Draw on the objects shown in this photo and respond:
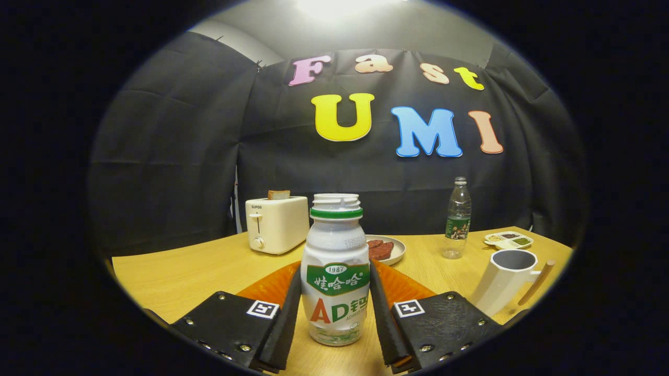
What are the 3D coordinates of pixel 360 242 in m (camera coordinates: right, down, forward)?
(0.014, 0.039, 0.118)

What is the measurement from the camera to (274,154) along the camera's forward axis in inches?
32.88

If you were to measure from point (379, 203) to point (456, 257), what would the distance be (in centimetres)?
44.7

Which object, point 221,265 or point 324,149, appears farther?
point 324,149

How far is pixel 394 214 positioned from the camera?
731 mm

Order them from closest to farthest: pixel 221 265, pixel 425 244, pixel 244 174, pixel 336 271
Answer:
1. pixel 336 271
2. pixel 221 265
3. pixel 425 244
4. pixel 244 174

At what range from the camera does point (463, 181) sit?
1.106ft

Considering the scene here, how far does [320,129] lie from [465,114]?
78.8 cm

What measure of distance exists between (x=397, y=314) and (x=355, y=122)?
833 mm

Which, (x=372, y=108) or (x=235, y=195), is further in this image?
(x=235, y=195)

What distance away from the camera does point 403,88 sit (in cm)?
69.2

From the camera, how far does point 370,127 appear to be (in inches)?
29.14

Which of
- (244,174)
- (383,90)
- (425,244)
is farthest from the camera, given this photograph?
(244,174)

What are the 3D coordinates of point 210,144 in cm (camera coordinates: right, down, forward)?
(-70.9, -31.3, 70.5)

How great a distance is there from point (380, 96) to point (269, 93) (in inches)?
26.45

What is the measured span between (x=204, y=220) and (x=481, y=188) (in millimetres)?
1439

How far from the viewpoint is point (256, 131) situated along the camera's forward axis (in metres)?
0.851

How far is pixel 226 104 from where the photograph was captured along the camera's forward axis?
0.722m

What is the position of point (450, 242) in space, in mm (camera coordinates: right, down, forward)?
(272, 135, 343)

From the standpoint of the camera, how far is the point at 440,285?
22.9 centimetres

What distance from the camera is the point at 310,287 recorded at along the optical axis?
109mm

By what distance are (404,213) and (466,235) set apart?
1.300ft

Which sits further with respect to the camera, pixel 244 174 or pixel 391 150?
pixel 244 174
